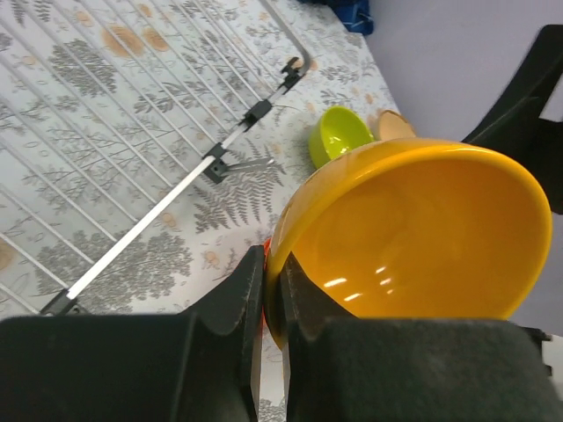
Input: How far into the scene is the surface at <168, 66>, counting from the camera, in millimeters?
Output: 396
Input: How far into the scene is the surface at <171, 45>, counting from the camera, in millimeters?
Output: 405
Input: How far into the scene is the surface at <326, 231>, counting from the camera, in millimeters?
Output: 167
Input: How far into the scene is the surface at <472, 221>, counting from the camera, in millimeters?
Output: 152
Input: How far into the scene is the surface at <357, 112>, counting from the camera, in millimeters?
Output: 602
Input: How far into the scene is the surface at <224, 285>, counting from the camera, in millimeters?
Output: 99
